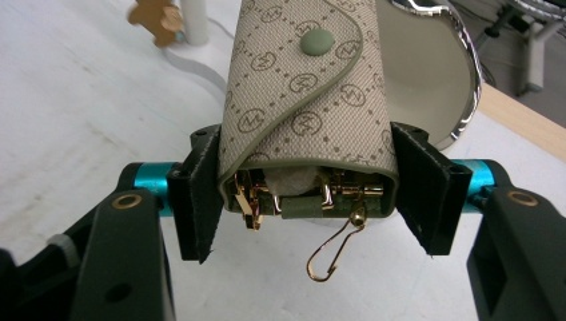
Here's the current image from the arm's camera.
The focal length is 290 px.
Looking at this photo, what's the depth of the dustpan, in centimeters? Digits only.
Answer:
not in view
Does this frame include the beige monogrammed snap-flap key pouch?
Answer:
yes
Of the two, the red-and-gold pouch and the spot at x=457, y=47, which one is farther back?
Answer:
no red-and-gold pouch visible
